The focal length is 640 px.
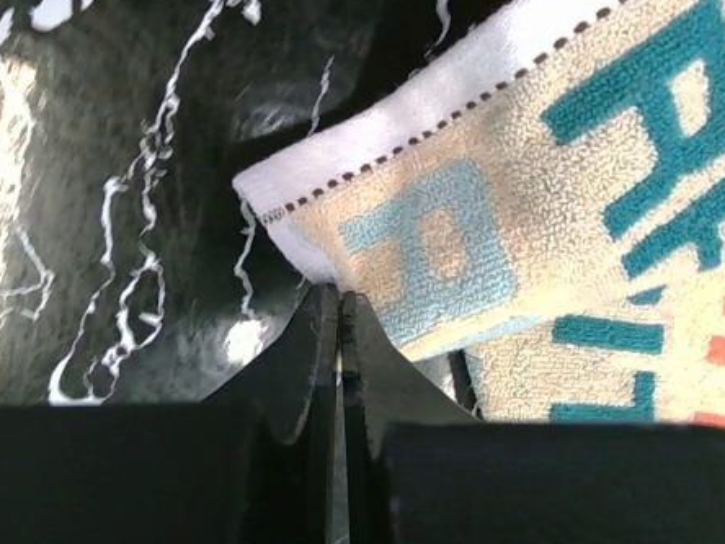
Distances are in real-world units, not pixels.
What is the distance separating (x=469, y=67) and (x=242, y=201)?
0.07 m

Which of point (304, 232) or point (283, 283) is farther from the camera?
point (283, 283)

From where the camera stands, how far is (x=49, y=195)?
15.2 cm

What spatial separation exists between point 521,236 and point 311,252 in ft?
0.16

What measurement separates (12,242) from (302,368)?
0.323ft

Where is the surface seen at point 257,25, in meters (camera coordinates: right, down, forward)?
(-0.026, -0.061, 0.153)

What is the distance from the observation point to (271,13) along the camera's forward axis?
6.01 inches

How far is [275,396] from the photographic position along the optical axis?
85 mm

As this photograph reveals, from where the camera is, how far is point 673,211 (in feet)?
0.47

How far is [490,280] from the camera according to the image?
0.15 meters

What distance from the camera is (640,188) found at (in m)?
0.14

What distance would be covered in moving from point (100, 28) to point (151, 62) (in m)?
0.01

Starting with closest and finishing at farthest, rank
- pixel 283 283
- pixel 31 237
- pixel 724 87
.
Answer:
1. pixel 724 87
2. pixel 31 237
3. pixel 283 283

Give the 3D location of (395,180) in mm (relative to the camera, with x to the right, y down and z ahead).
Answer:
(8, -22, 149)

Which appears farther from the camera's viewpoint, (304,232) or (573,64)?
(304,232)

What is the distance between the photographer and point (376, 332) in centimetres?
11.4

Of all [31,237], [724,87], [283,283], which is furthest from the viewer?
[283,283]

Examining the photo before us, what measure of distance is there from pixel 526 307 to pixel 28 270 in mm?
122

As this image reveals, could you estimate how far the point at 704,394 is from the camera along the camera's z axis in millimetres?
209

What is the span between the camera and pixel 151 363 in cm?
17.2

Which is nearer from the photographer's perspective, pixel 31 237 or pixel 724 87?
pixel 724 87

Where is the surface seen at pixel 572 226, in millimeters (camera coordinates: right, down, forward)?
(47, -10, 143)

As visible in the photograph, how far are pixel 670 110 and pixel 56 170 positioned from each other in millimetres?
140
